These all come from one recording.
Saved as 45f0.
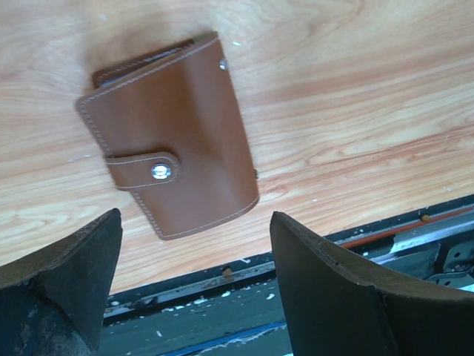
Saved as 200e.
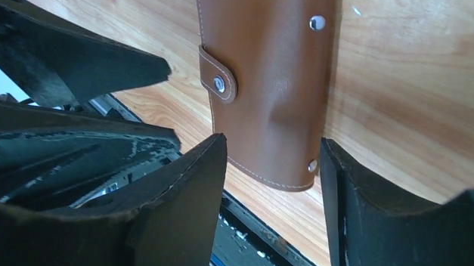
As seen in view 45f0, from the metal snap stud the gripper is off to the right.
